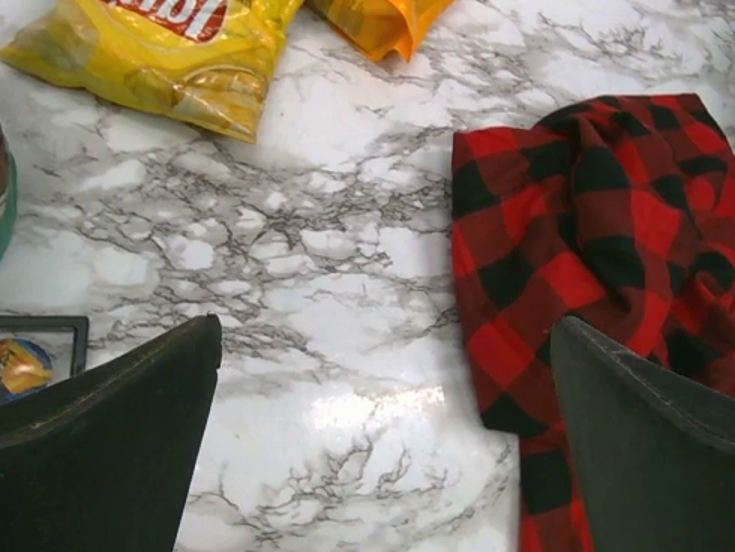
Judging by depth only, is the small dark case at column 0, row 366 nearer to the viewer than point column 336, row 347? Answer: yes
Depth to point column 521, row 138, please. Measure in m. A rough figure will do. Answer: Around 0.45 m.
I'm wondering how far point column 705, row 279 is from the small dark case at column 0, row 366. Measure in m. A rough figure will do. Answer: My estimate is 0.49 m.
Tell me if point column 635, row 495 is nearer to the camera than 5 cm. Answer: no
